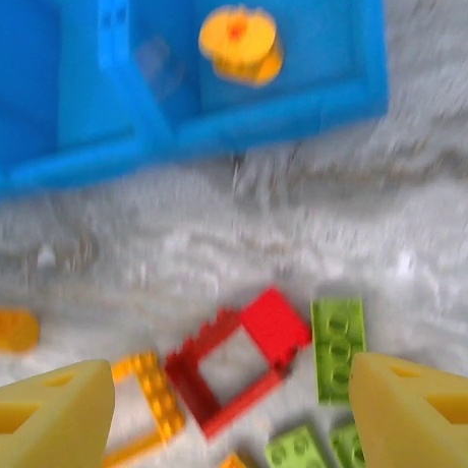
Q: how far are the fingertips from the small green cube at x=345, y=443 (inches)? Answer in a sentence.
From the end effector fingertips to the small green cube at x=345, y=443 it is 7.3 inches.
Project the fingertip-to-green brick at x=337, y=317 vector onto the approach axis: how long is it (inches)? Answer in a sentence.
Along where the gripper points, the separation between its tips and the green brick at x=337, y=317 is 5.2 inches.
What direction, left or right, puts the gripper in line with the green brick at x=337, y=317? Answer in a sentence.
For alignment with the green brick at x=337, y=317, the direction of travel is right.
